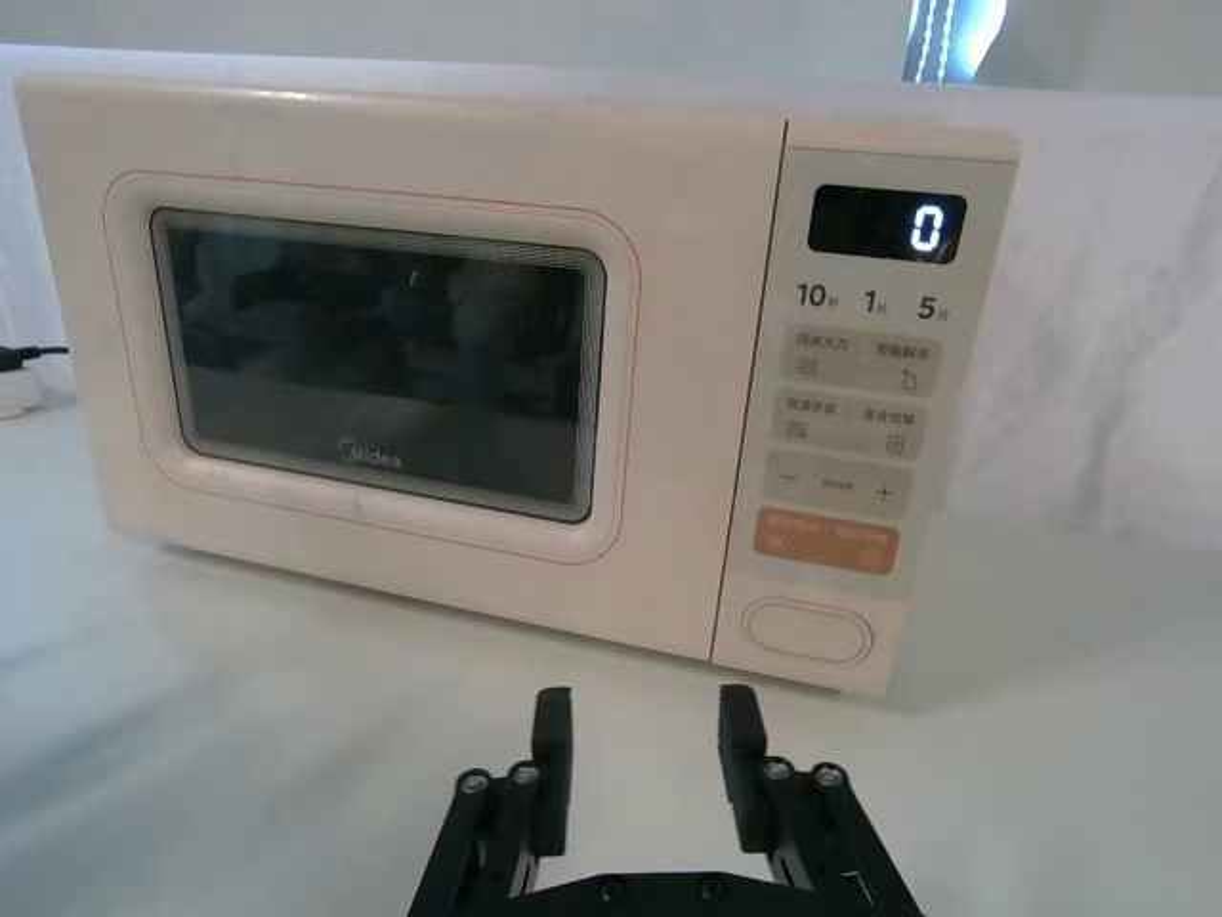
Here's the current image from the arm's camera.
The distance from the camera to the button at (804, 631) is 34 cm.
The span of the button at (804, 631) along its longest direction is 6 cm.
